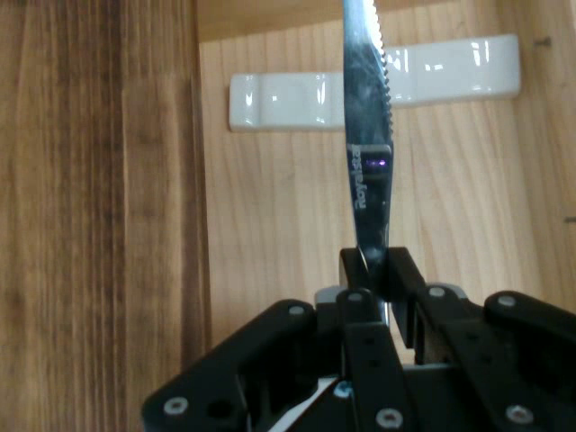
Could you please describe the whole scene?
A black robotic gripper holds a shiny metal knife with a serrated edge, seen from above. Behind it, a glossy white ceramic-looking piece lies on a pale wooden surface. Darker brown wood with a visible grain fills the left side.
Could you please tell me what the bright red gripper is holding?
The gripper is black, and it's holding a knife.
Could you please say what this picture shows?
It shows a black gripper holding a serrated metal knife above a pale wooden surface with a glossy white object on it.
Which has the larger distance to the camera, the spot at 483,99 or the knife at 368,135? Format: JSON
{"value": "spot at 483,99"}
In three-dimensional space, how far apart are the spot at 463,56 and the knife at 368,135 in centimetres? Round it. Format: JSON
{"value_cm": 28}
